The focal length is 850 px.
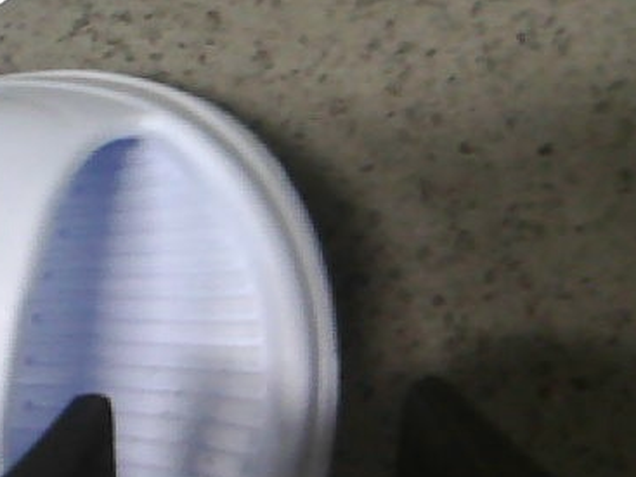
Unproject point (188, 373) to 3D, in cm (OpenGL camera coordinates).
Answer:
(-2.3, -2.4, -14.9)

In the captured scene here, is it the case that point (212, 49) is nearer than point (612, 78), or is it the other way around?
point (612, 78)

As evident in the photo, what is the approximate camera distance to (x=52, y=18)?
193 mm

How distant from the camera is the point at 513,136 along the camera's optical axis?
0.518 feet

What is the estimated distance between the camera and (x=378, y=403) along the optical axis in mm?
155

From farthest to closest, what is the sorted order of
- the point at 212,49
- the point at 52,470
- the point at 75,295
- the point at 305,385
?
the point at 212,49, the point at 75,295, the point at 305,385, the point at 52,470

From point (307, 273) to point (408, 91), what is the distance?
48mm

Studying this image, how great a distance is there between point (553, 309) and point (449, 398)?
48 mm

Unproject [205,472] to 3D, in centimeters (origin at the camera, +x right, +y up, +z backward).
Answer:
(-1.9, -3.8, -14.0)

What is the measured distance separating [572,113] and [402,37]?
0.117 feet

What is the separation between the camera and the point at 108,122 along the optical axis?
151mm

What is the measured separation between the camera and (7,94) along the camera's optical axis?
15.7 centimetres

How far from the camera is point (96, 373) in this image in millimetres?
153

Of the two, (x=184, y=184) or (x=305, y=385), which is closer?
(x=305, y=385)

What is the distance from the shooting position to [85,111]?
15.2cm

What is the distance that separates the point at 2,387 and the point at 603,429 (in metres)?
0.096

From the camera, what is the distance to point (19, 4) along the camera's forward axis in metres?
0.197

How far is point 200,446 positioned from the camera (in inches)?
5.61

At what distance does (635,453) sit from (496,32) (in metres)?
0.078

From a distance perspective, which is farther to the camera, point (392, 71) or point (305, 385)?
point (392, 71)

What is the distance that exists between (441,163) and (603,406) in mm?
50

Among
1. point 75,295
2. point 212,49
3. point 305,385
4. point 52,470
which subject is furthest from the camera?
point 212,49

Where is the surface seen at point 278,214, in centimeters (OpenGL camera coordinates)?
(-0.7, 0.4, -14.1)
